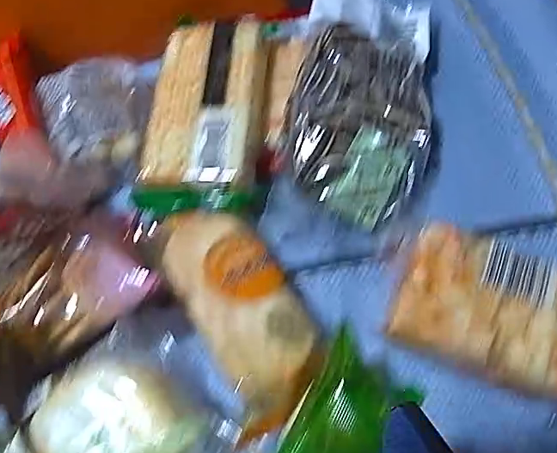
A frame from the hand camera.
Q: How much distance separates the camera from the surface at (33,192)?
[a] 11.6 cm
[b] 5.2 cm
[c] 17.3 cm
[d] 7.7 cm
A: c
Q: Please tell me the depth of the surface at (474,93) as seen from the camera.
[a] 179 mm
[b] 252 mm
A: b
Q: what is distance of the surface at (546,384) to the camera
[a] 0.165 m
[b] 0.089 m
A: a
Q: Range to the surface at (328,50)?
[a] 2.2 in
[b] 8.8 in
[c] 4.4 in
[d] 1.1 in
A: b
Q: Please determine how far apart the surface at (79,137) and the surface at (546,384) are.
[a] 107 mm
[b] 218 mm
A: b
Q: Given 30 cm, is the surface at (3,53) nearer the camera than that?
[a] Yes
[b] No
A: a
